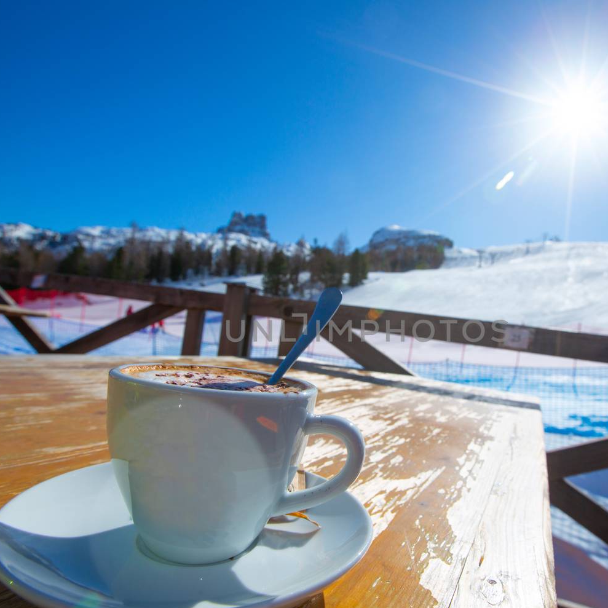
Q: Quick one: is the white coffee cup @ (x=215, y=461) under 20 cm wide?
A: Yes.
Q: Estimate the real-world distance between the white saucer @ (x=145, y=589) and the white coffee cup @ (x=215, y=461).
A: 5.5 cm.
